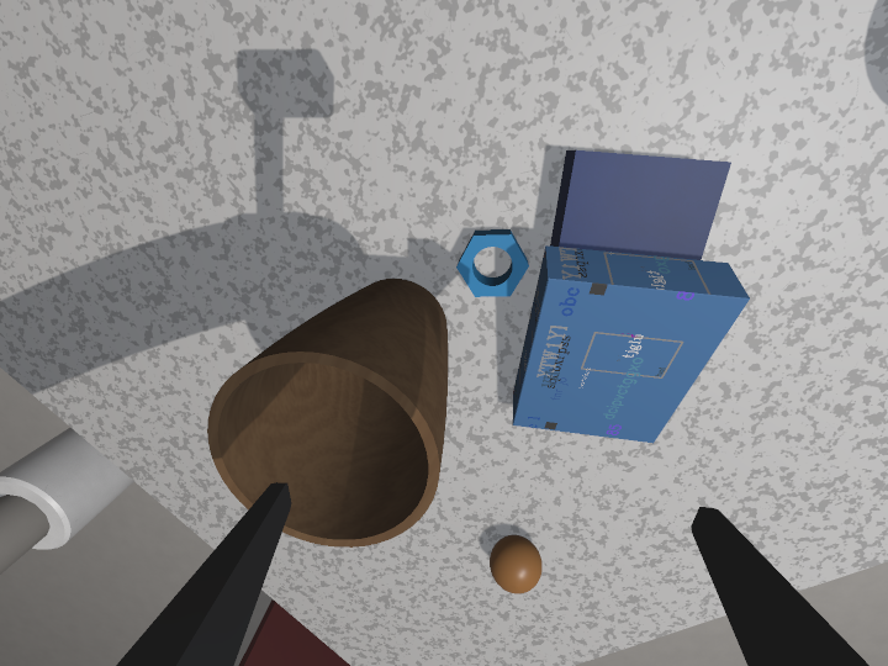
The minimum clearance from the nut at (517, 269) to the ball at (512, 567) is 20.9 cm.
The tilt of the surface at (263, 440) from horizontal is 87°.
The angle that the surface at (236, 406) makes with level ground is 89°.
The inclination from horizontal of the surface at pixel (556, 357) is 21°.
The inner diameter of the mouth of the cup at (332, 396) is 8.8 cm.
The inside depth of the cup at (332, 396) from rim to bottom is 13.8 cm.
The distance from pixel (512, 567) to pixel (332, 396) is 20.1 cm.
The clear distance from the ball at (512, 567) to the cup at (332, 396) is 15.8 cm.
